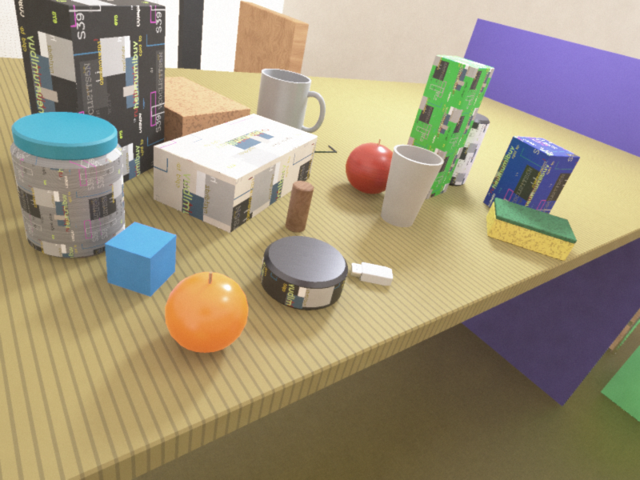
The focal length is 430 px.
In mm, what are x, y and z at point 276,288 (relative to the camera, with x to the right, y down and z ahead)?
(-41, 45, 400)

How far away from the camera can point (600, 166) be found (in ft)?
3.653

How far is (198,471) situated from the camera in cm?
116.0

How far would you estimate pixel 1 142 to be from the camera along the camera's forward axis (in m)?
0.567

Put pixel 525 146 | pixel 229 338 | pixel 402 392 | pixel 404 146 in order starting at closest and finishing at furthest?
pixel 229 338, pixel 404 146, pixel 525 146, pixel 402 392

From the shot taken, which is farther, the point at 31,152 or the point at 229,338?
the point at 31,152

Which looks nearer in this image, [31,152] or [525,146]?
[31,152]

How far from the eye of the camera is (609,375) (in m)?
1.841

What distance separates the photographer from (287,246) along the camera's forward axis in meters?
0.432

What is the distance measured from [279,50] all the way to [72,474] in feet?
7.062

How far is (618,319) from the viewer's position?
142.7 centimetres

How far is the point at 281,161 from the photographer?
547 mm

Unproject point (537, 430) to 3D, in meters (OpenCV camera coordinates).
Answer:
(0.768, 0.675, 1.511)

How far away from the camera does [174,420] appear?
0.289 meters

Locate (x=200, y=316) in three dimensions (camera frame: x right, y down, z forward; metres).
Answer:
(-0.086, 0.055, 0.308)

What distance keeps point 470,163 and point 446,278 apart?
12.83 inches

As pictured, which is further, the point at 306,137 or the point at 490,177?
the point at 490,177

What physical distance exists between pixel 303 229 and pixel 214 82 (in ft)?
2.189

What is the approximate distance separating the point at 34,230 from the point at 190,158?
16.7 centimetres

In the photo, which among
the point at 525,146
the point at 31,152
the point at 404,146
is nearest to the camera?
the point at 31,152

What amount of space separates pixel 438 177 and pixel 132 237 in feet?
1.561

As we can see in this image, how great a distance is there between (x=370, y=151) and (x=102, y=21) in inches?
14.26

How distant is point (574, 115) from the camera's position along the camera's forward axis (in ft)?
4.677
